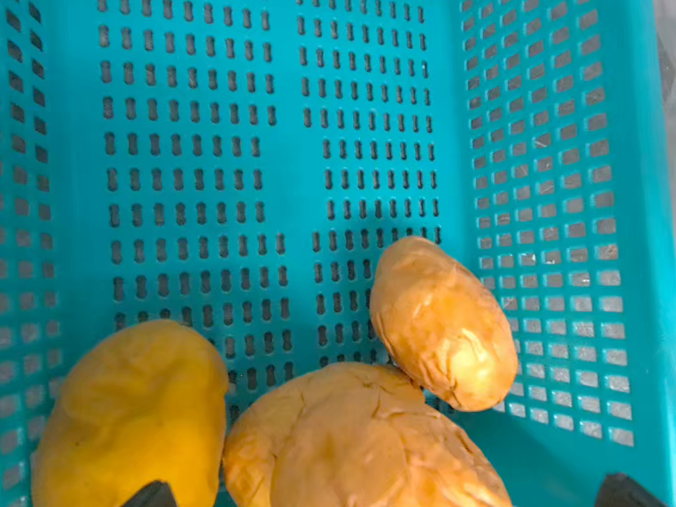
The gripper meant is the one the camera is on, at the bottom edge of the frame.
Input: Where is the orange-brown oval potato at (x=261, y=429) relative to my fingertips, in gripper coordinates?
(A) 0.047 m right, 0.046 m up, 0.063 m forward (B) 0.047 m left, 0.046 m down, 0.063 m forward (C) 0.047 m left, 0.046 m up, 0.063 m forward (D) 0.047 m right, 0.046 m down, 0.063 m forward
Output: B
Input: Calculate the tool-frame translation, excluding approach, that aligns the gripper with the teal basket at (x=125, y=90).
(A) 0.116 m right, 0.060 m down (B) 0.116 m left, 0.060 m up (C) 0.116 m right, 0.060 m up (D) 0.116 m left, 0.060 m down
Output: B
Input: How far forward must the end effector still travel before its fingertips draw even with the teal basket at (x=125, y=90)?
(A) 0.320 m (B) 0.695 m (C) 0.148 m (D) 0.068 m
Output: C
